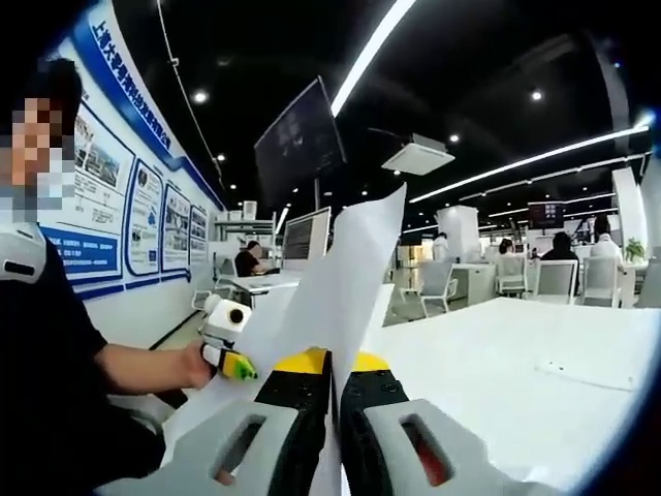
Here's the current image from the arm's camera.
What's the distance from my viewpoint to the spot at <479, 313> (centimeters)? 63.1 centimeters
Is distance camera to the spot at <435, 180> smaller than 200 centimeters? nope
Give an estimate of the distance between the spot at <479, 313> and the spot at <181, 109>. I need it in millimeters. 3373 millimeters
